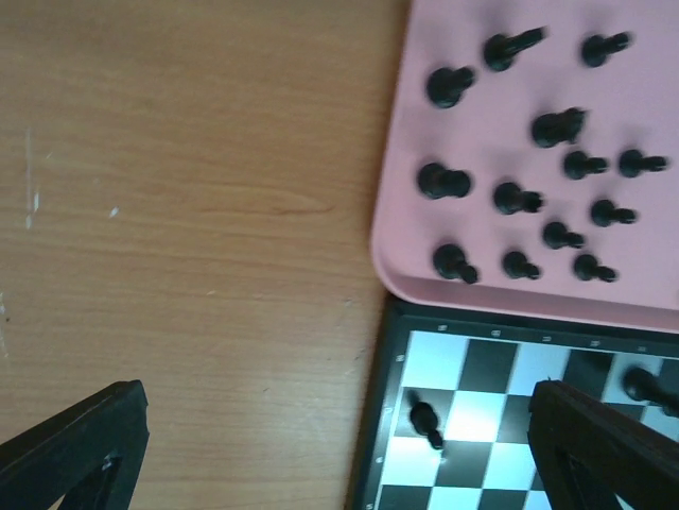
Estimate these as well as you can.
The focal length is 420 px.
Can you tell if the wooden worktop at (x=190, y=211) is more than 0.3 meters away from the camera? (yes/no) No
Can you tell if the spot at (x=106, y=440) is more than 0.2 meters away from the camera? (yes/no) No
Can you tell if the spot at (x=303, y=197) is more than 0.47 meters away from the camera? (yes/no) No
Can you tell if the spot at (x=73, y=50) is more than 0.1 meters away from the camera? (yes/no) Yes
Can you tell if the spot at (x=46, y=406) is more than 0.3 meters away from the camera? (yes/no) No
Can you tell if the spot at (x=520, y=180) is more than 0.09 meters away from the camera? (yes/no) Yes
